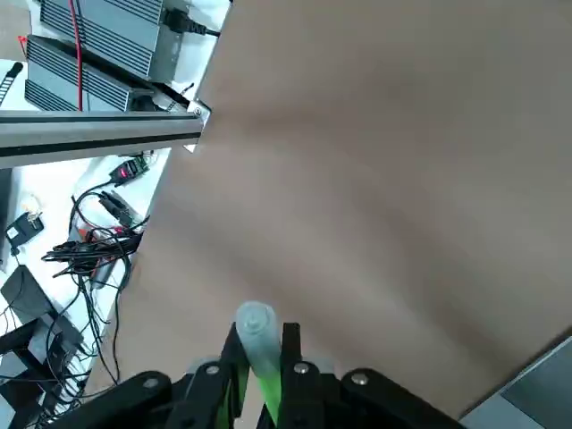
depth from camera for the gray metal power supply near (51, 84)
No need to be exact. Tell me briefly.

Roughly 0.61 m from the viewpoint.

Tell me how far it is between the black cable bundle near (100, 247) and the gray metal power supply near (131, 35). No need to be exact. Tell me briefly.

approx 0.42 m

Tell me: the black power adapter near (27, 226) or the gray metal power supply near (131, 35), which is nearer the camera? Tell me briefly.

The gray metal power supply is in front.

